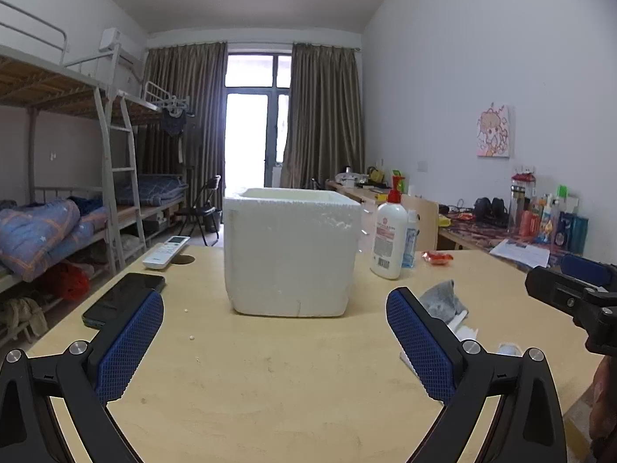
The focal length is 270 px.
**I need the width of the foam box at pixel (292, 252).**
roughly 171 millimetres

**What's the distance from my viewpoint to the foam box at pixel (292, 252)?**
roughly 334 millimetres

